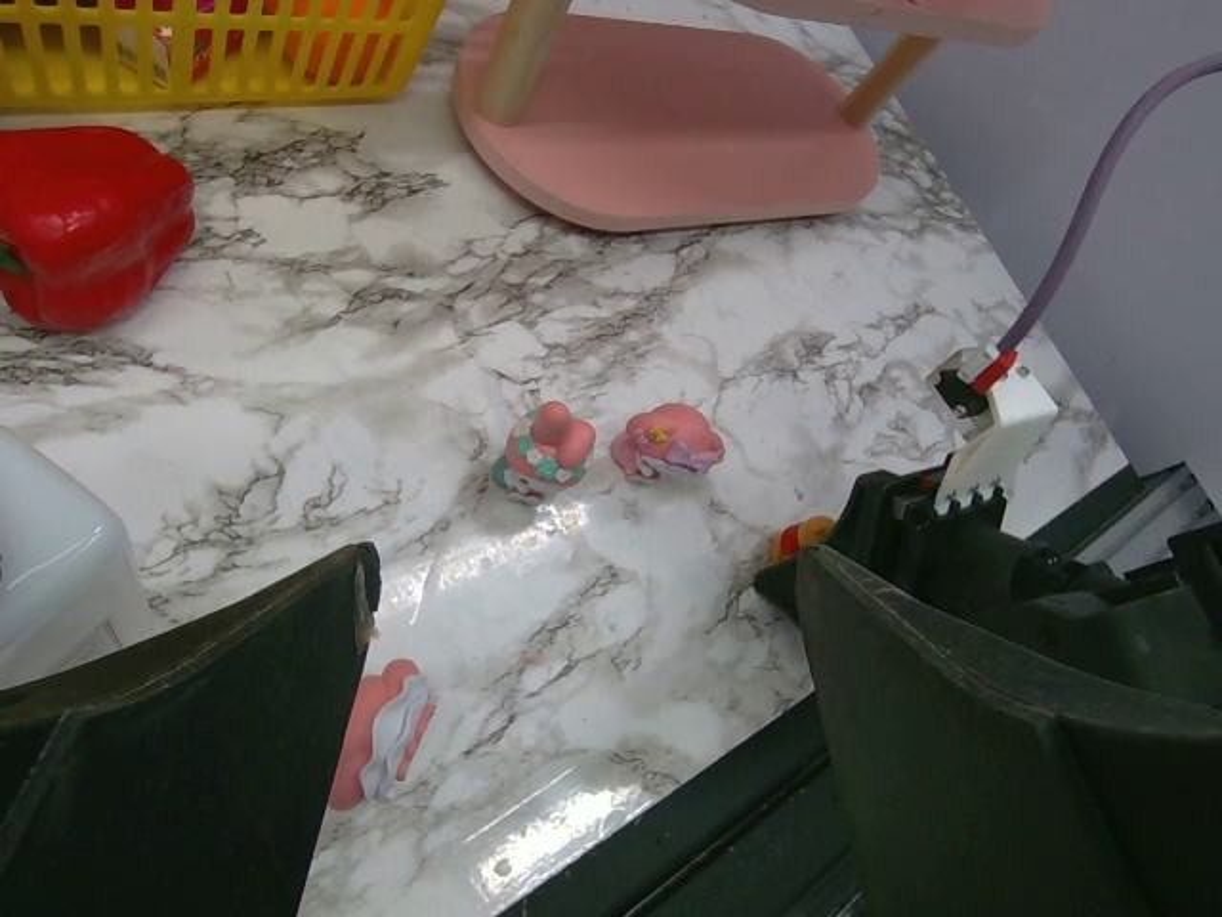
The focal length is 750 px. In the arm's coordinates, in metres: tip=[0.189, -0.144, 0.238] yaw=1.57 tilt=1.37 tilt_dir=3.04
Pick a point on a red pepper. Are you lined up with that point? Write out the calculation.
Red pepper: at (96, 205)
Where the gripper would land, going straight down: (406, 697)
Offset right in the picture ≈ -0.150 m
Offset up in the picture ≈ 0.179 m
Picture right, in the arm's axes = (cos(yaw), sin(yaw)) = (cos(1.57), sin(1.57)) = (0.001, 1.000)
Picture up, in the arm's axes = (-sin(yaw), cos(yaw)) = (-1.000, 0.001)
Move = offset right · picture right + offset up · picture up = -0.150 · (0.001, 1.000) + 0.179 · (-1.000, 0.001) = (-0.179, -0.150) m
Target = tip + move = (0.189, -0.144) + (-0.179, -0.150) = (0.010, -0.294) m
Length of the move = √((-0.179)² + (-0.150)²) = 0.234 m
Lined up (within 0.02 m)? 0.234 ≥ 0.02, so no
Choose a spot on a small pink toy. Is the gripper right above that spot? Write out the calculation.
Small pink toy: at (669, 440)
Where the gripper would land, going straight down: (406, 697)
Offset right in the picture ≈ 0.121 m
Offset up in the picture ≈ 0.143 m
Picture right, in the arm's axes = (cos(yaw), sin(yaw)) = (cos(1.57), sin(1.57)) = (0.001, 1.000)
Picture up, in the arm's axes = (-sin(yaw), cos(yaw)) = (-1.000, 0.001)
Move = offset right · picture right + offset up · picture up = 0.121 · (0.001, 1.000) + 0.143 · (-1.000, 0.001) = (-0.143, 0.121) m
Target = tip + move = (0.189, -0.144) + (-0.143, 0.121) = (0.046, -0.023) m
Length of the move = √((-0.143)² + 0.121²) = 0.187 m
Lined up (within 0.02 m)? 0.187 ≥ 0.02, so no
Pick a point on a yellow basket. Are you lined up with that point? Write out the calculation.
Yellow basket: at (73, 56)
Where the gripper would land, going straight down: (406, 697)
Offset right in the picture ≈ -0.187 m
Offset up in the picture ≈ 0.274 m
Picture right, in the arm's axes = (cos(yaw), sin(yaw)) = (cos(1.57), sin(1.57)) = (0.001, 1.000)
Picture up, in the arm's axes = (-sin(yaw), cos(yaw)) = (-1.000, 0.001)
Move = offset right · picture right + offset up · picture up = -0.187 · (0.001, 1.000) + 0.274 · (-1.000, 0.001) = (-0.274, -0.187) m
Target = tip + move = (0.189, -0.144) + (-0.274, -0.187) = (-0.085, -0.331) m
Length of the move = √((-0.274)² + (-0.187)²) = 0.332 m
Lined up (within 0.02 m)? 0.332 ≥ 0.02, so no
